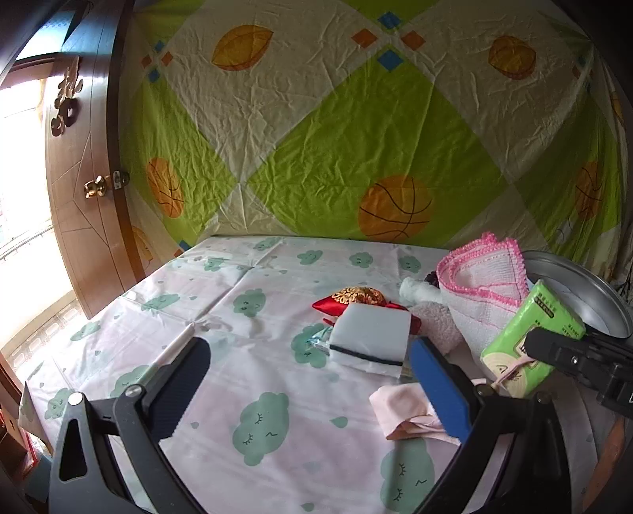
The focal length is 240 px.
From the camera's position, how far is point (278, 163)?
1.434 feet

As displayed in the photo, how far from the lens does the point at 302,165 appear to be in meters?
0.43

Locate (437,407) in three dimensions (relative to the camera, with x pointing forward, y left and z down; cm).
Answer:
(7.5, -5.1, 5.5)

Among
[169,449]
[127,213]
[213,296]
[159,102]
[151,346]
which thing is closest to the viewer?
[169,449]

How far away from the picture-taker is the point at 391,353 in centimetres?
15.6

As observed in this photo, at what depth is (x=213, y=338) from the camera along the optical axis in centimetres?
26.1

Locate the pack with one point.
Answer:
[527, 317]

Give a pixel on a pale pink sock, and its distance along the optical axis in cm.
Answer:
(408,411), 15.0 cm

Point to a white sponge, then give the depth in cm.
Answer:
(370, 340), 16.8 cm

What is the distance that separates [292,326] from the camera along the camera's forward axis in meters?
0.28

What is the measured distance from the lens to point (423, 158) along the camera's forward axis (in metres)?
0.36

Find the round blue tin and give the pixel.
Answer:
(586, 301)

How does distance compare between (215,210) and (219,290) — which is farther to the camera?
(215,210)

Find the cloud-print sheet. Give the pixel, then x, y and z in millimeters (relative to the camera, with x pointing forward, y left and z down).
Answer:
(237, 336), at (264, 83, 77)

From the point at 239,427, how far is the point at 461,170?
49.9 centimetres

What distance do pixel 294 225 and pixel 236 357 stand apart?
33.3 centimetres

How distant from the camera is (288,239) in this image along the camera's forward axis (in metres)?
0.53

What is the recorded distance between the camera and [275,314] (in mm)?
303

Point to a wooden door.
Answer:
(83,190)

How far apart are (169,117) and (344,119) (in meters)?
0.42

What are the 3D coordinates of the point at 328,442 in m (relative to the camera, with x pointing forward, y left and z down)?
(0.151, -0.014, 0.132)

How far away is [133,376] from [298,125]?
0.47m

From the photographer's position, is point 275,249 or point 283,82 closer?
point 283,82
